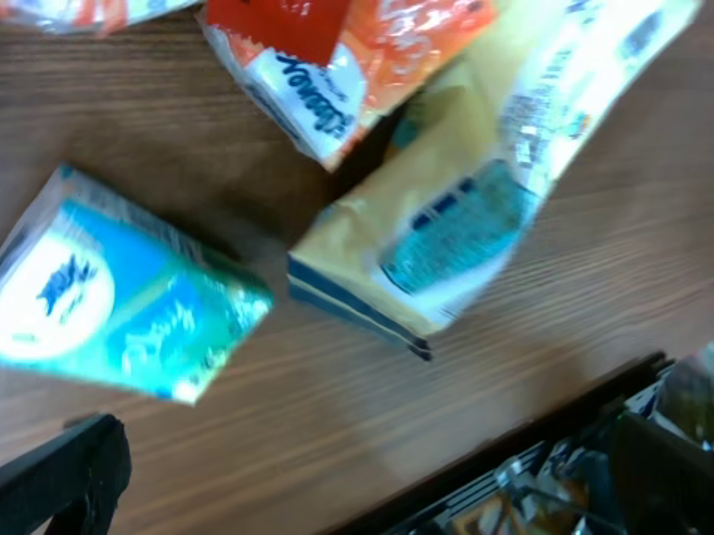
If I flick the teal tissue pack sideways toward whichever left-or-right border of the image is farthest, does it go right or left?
right
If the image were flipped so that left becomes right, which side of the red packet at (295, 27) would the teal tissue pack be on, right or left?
right
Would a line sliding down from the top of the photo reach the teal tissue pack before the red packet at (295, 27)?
no
